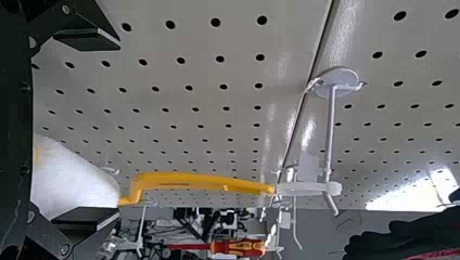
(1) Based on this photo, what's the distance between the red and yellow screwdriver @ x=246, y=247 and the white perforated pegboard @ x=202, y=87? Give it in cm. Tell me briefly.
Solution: roughly 34.2 cm
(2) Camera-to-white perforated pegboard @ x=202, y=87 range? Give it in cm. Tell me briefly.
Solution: Maybe 19.7 cm.
